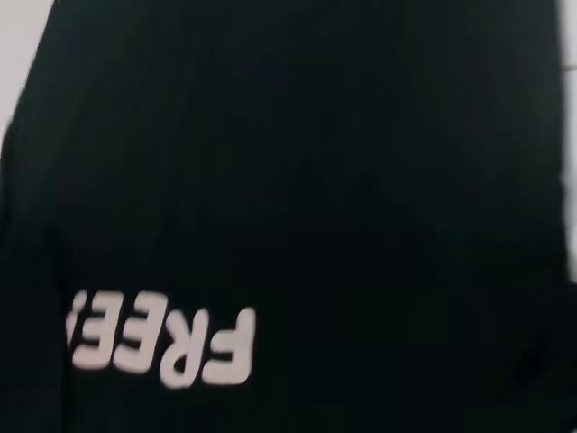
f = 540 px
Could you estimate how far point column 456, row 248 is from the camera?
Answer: About 11.9 inches.
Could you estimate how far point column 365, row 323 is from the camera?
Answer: About 12.2 inches.
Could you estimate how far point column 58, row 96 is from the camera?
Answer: About 21.2 inches.
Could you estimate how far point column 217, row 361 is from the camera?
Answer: About 13.6 inches.
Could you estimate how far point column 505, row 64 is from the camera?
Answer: About 13.1 inches.
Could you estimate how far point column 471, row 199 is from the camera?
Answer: About 12.2 inches.
